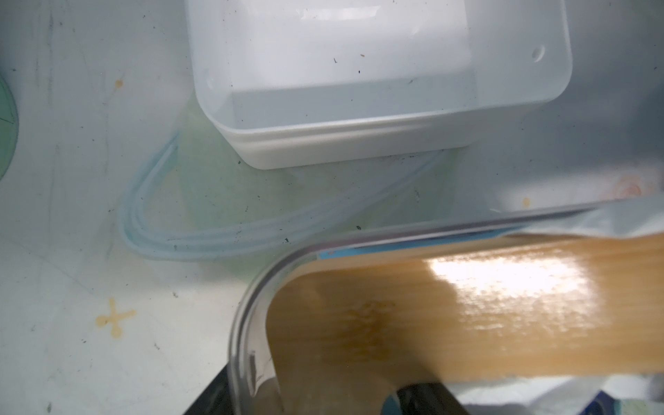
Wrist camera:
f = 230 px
**Question:** Let me know the depth of pixel (267, 67). [millimetres]
**Answer:** 165

**Question:** Identify whichever of pixel (163, 266) and pixel (293, 132) lies farther from the camera.
**Answer:** pixel (163, 266)

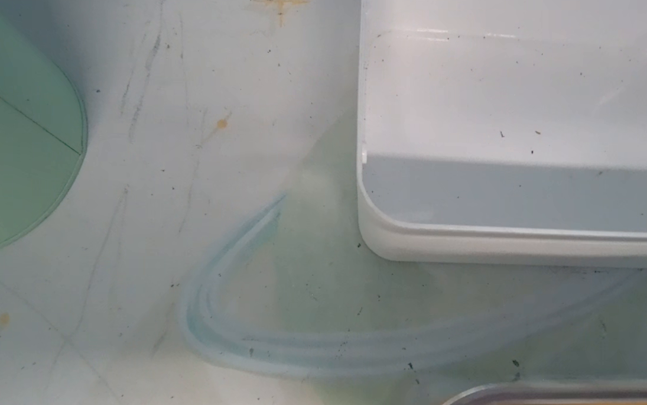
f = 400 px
**Question:** Let me know the depth of pixel (293, 48). [millimetres]
**Answer:** 233

